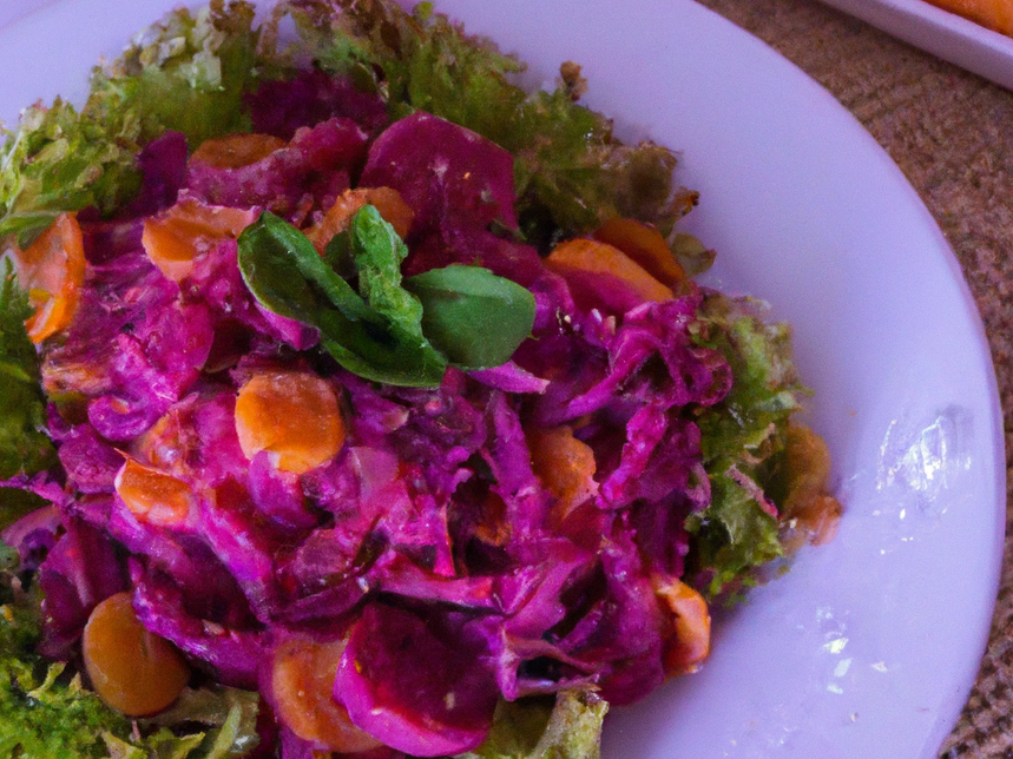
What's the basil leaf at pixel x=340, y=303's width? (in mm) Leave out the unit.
26
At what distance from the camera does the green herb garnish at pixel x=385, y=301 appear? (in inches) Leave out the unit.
12.8
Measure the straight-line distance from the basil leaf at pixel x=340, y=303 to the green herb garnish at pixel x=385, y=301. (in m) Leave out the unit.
0.011
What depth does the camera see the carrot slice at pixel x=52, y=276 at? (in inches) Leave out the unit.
14.2
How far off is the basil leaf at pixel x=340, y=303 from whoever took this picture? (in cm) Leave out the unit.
32.9
